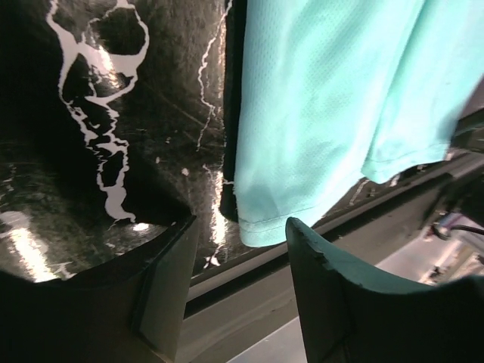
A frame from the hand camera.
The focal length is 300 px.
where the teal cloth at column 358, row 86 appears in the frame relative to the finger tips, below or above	above
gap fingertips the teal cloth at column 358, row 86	8.7 cm
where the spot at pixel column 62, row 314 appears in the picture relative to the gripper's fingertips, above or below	below
